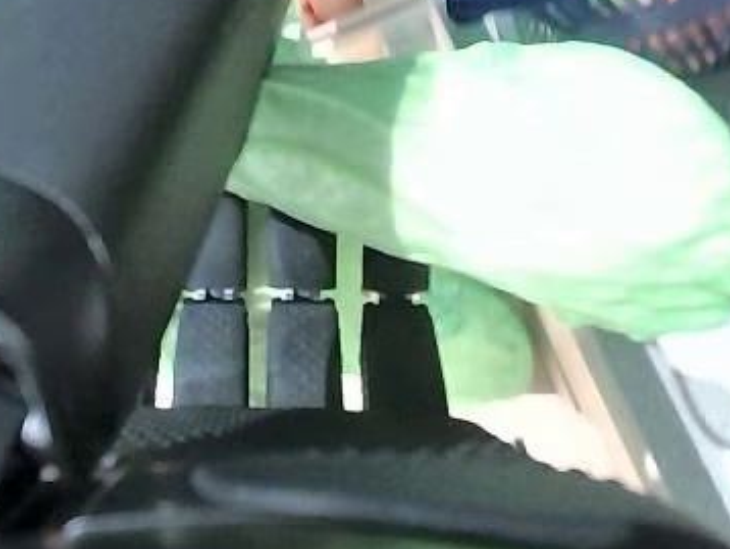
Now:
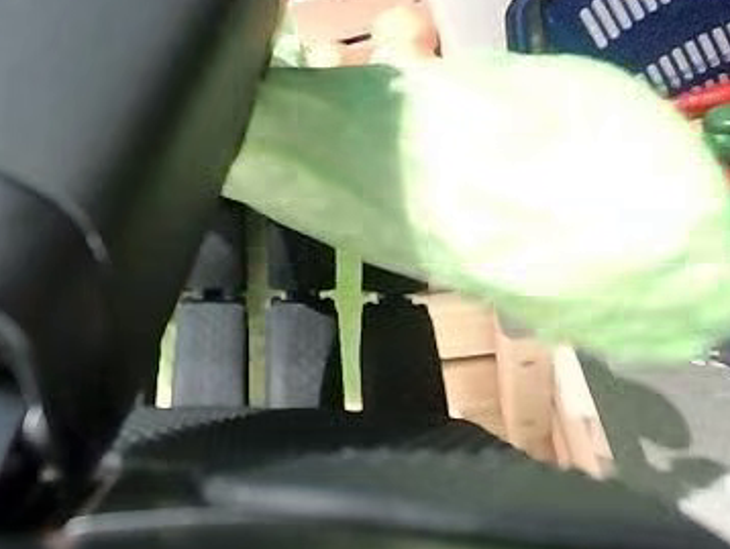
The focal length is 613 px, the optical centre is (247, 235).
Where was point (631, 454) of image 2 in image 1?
hidden
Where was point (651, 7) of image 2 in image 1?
out of view
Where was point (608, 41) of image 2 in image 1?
out of view
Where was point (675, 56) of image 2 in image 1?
out of view
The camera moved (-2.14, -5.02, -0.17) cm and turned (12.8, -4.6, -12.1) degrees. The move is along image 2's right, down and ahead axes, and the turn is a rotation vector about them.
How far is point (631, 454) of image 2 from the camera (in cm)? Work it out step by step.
Match in image 1: hidden, so can't triangulate
Estimated depth ≈ 69.0 cm
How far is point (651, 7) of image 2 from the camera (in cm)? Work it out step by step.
Match in image 1: out of view, so can't triangulate
Estimated depth ≈ 69.6 cm
